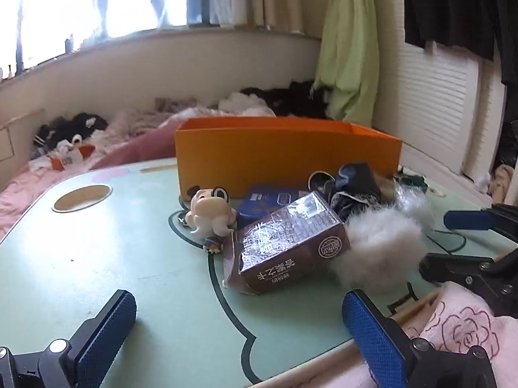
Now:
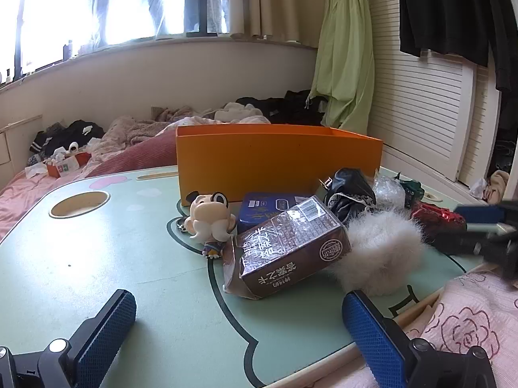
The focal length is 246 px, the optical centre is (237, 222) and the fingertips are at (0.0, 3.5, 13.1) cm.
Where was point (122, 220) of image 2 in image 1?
[125, 214]
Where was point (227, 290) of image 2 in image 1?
[226, 285]
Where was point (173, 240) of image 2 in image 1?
[175, 234]
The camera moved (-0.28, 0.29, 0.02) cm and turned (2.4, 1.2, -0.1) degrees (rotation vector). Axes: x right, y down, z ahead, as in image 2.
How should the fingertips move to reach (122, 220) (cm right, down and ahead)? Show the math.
Same point in image 1: (125, 214)
Lens distortion: small
Without the rotation = (125, 214) rotated by (-2.4, -1.2, 0.1) degrees = (119, 224)
Shift in y = 224 - 220 = 4 px, too small to triangulate
Estimated depth ~ 20.7 cm
Right of the camera ~ -10.5 cm
Down from the camera ~ -0.2 cm
From the fingertips = (right, down, depth) - fingertips = (-10.5, -0.2, 20.7) - (0.0, 3.5, 13.1) = (-10.5, -3.7, 7.6) cm
Between the fingers? no
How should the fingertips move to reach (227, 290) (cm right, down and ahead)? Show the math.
Same point in image 1: (226, 285)
Lens distortion: small
Without the rotation = (226, 285) rotated by (-2.4, -1.2, 0.1) degrees = (221, 296)
Shift in x = 221 - 227 = -6 px, too small to triangulate
Estimated depth ~ 12.4 cm
Right of the camera = (x - centre x) * depth / focal length = (227 - 237) * 12.4 / 246 = -0.5 cm
Down from the camera = (y - centre y) * depth / focal length = (290 - 222) * 12.4 / 246 = 3.4 cm
From the fingertips = (right, down, depth) - fingertips = (-0.5, 3.4, 12.4) - (0.0, 3.5, 13.1) = (-0.5, -0.1, -0.7) cm
Between the fingers? yes
